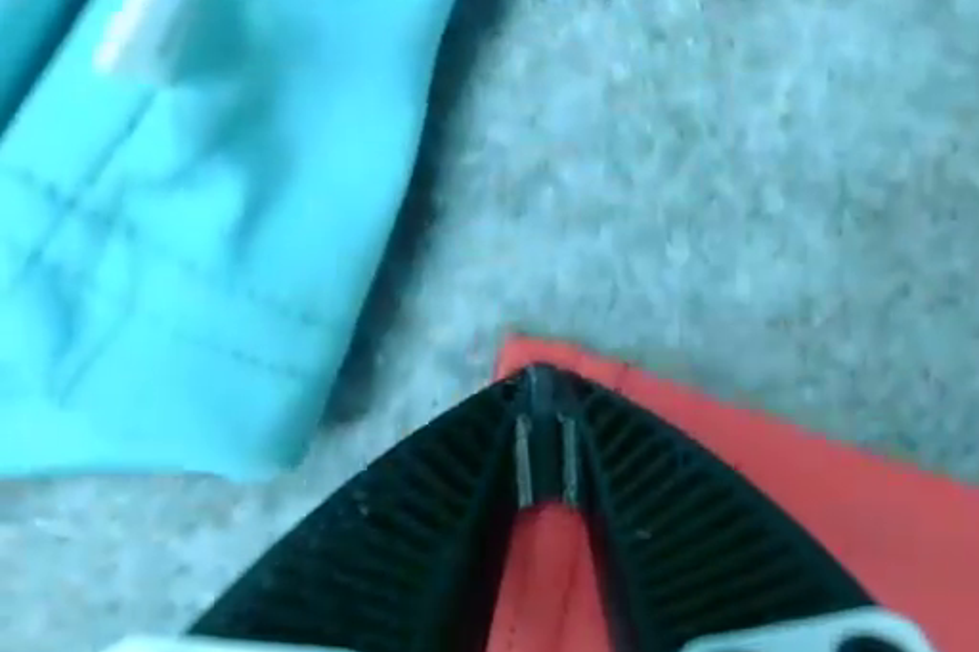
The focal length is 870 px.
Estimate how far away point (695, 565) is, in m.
0.088
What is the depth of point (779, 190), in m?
0.123
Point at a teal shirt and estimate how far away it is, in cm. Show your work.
Position in the image: (197, 209)
Edges: (38, 77), (406, 182)
Span in pixels = sqrt((406 - 38)^2 + (182 - 77)^2) = 383 px
Real span: about 4.8 cm
Distance = focal length * real span / span in pixels = 870 * 4.8 / 383 = 10.9 cm
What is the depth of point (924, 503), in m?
0.125
